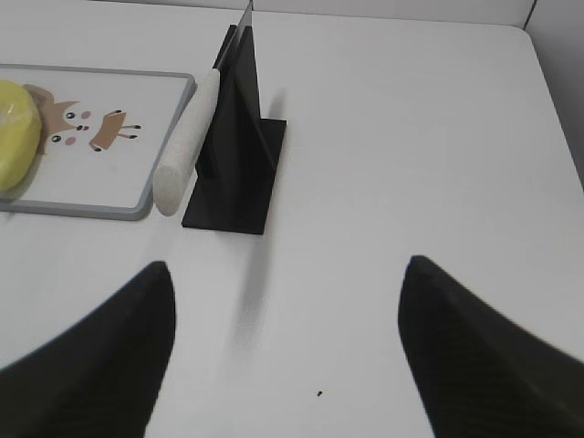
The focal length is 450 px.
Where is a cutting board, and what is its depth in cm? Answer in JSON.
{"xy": [108, 119], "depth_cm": 50.3}
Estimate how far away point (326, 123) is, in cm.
50.2
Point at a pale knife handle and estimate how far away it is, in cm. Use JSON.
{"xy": [175, 168], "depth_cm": 26.4}
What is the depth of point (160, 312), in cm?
10.7
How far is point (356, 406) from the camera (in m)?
0.32
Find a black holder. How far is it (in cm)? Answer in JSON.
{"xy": [242, 146], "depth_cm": 41.1}
